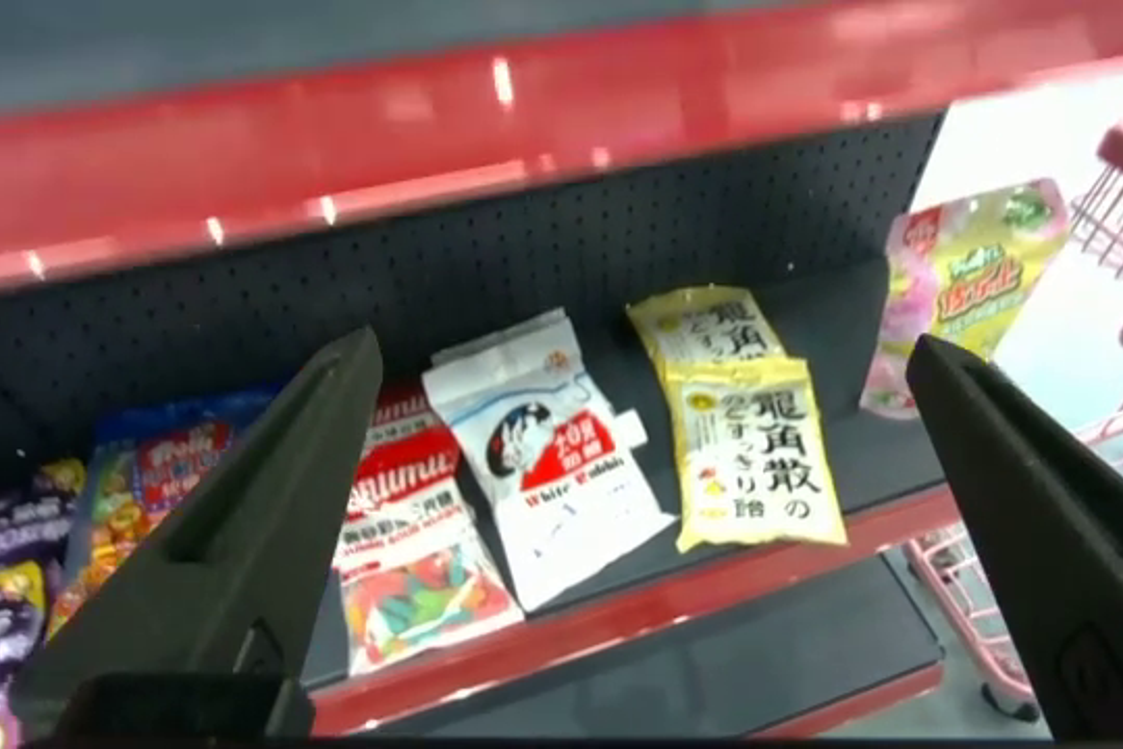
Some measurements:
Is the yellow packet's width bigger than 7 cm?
Yes
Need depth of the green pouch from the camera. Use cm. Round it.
54
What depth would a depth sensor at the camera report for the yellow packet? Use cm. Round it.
56
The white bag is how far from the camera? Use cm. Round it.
54
